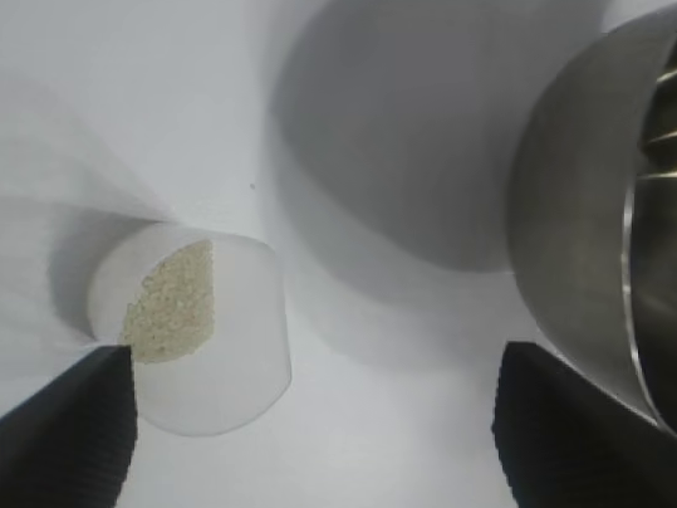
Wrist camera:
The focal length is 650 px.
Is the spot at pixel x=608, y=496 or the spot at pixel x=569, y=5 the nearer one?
The spot at pixel x=608, y=496
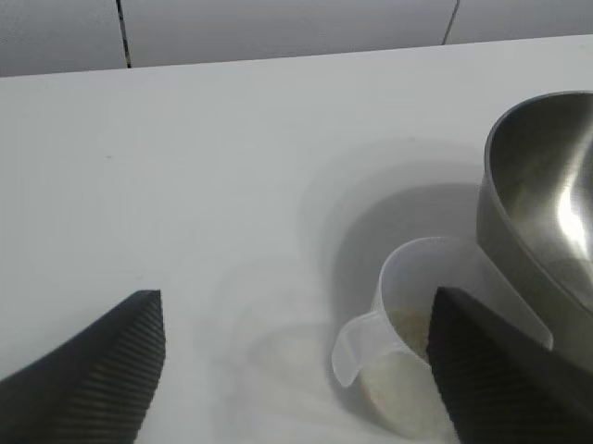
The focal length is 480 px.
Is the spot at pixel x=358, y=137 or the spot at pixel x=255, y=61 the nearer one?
The spot at pixel x=358, y=137
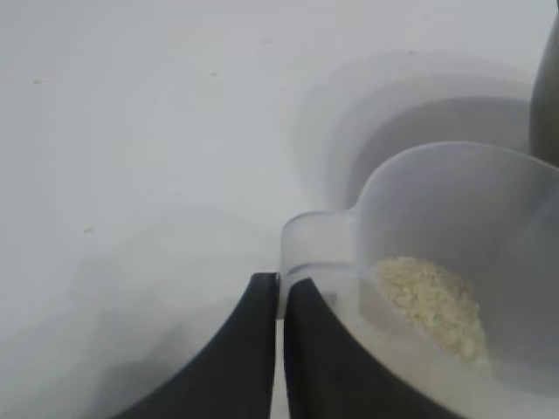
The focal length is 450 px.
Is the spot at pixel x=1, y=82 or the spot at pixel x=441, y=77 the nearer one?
The spot at pixel x=1, y=82
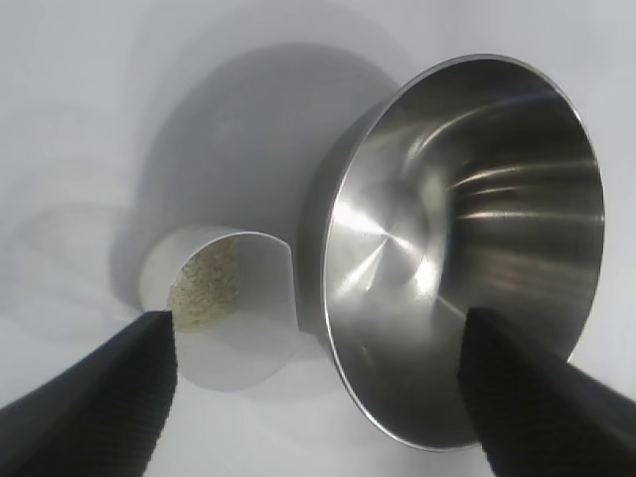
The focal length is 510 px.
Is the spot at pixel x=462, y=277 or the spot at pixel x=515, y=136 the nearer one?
The spot at pixel x=515, y=136
